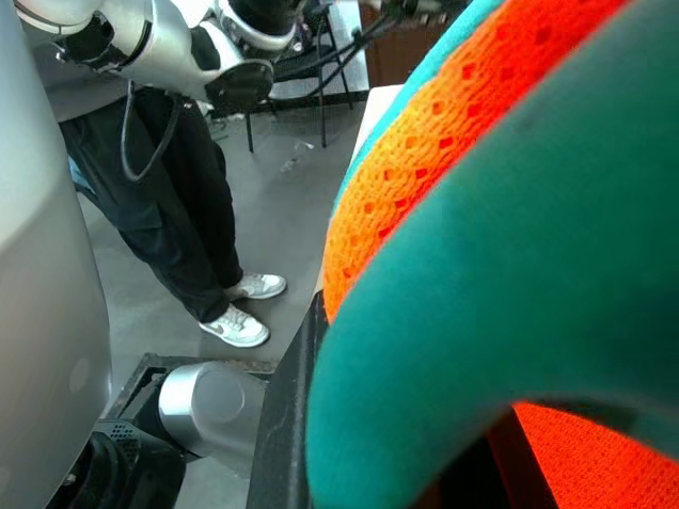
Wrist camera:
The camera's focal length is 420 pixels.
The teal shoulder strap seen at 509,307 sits 0.05 meters from the camera.
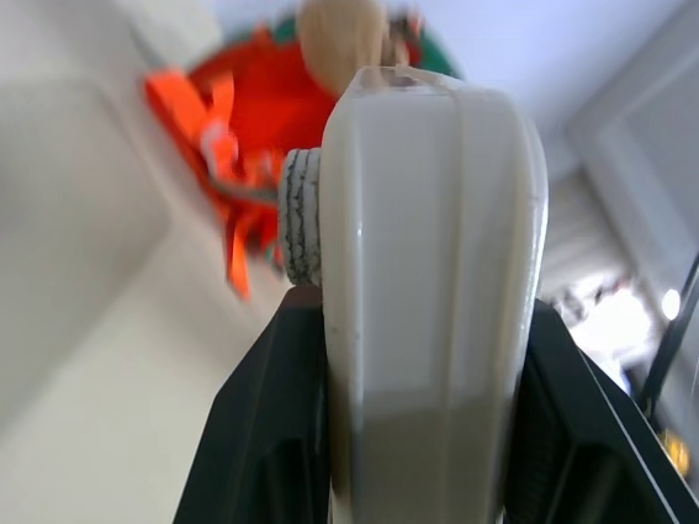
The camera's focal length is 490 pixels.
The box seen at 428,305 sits 0.06 meters from the camera.
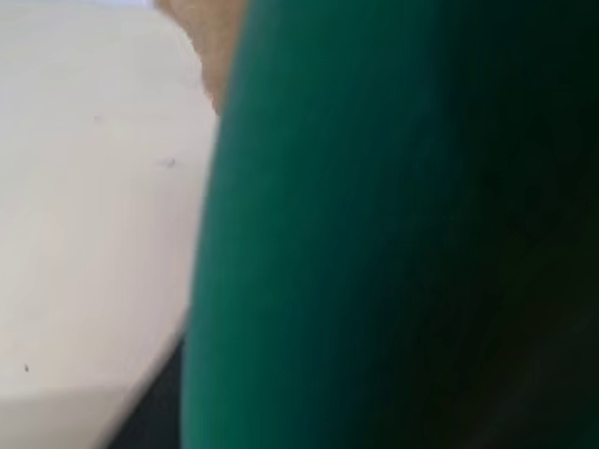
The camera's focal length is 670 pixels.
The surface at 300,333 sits 0.05 meters from the camera.
